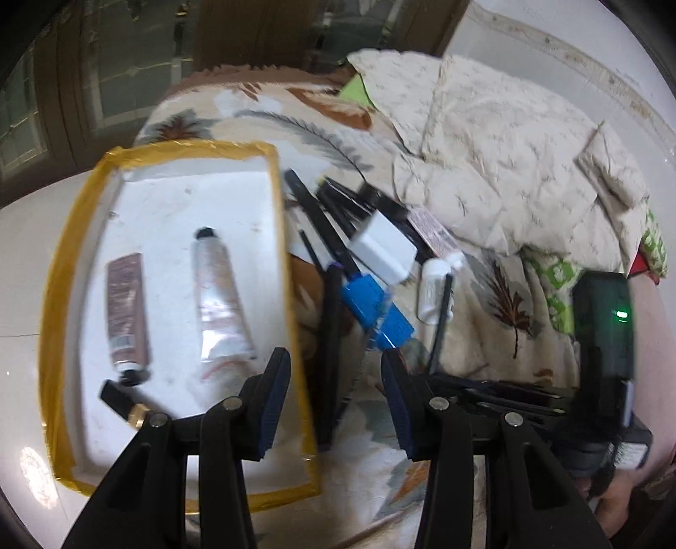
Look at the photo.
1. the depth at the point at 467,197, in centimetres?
It's roughly 28.0 centimetres from the lens.
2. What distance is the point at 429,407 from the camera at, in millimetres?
Around 72 millimetres.
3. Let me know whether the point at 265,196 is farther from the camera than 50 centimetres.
no
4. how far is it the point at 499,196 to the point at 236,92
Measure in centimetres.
Estimated: 46.7 centimetres.
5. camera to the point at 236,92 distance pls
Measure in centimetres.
Close to 35.0 centimetres.
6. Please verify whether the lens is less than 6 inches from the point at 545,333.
no
